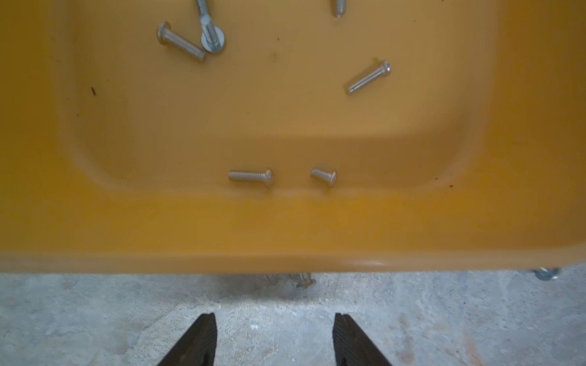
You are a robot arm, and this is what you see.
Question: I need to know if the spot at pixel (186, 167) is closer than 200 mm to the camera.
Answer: yes

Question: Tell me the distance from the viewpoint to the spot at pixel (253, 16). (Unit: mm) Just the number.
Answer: 113

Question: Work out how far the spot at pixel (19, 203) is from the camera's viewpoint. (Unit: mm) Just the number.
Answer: 73

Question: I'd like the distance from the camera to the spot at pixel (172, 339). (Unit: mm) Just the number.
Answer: 118

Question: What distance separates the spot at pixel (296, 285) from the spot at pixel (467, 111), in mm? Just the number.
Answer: 126

